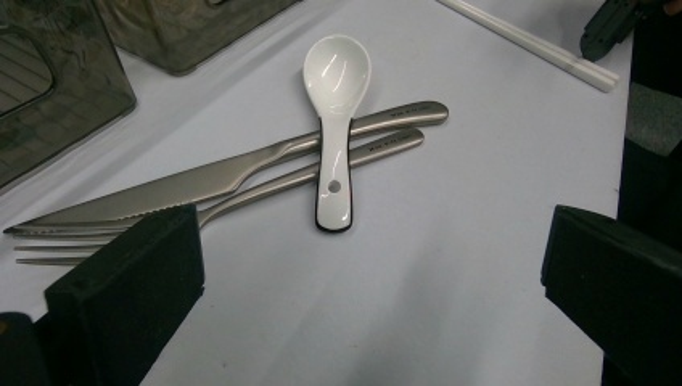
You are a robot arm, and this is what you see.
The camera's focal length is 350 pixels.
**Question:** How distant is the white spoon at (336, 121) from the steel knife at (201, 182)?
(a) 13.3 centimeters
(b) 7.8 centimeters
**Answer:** b

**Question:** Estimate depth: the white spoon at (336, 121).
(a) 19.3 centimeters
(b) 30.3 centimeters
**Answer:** a

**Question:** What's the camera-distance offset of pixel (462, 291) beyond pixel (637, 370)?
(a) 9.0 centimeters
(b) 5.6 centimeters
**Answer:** a

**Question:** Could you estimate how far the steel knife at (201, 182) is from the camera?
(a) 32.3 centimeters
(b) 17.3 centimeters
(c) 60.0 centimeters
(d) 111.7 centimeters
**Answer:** b

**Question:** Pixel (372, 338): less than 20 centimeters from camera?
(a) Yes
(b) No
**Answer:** a

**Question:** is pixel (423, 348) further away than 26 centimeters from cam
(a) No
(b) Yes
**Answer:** a

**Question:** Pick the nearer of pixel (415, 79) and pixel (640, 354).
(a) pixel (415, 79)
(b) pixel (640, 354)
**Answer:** b

